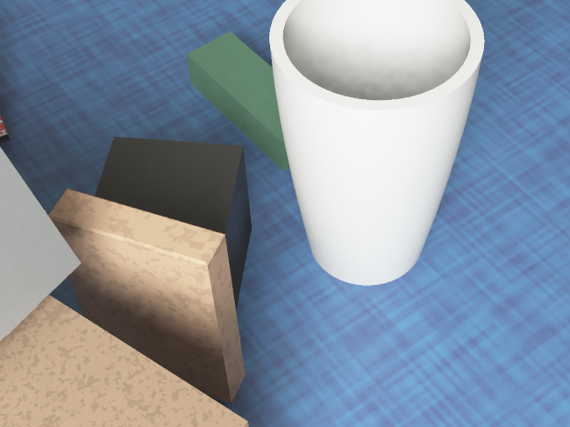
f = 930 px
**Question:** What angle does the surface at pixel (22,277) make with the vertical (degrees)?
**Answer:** about 25 degrees

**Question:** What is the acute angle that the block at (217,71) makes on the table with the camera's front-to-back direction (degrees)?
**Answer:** about 35 degrees

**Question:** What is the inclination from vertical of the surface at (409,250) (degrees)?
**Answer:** about 8 degrees

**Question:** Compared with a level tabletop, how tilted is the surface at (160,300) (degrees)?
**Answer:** about 90 degrees

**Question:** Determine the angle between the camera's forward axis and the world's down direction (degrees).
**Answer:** about 39 degrees

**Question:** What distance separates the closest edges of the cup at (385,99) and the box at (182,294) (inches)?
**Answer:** about 1.9 in

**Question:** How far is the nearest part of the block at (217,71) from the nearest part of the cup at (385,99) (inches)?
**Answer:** about 1.0 in

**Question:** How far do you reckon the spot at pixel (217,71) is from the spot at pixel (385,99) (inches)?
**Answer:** about 4.1 in

